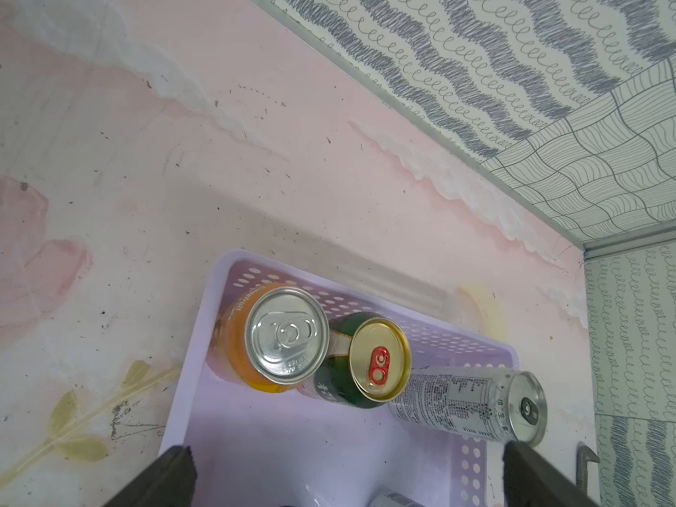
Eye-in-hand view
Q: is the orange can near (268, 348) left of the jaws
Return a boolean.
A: true
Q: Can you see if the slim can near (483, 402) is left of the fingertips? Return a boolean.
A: false
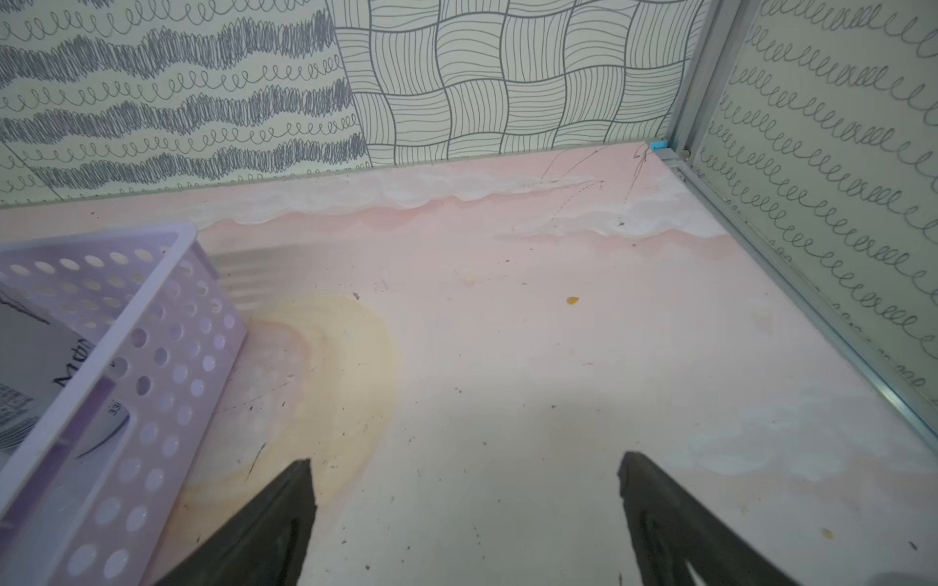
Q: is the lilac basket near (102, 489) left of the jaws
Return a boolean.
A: true
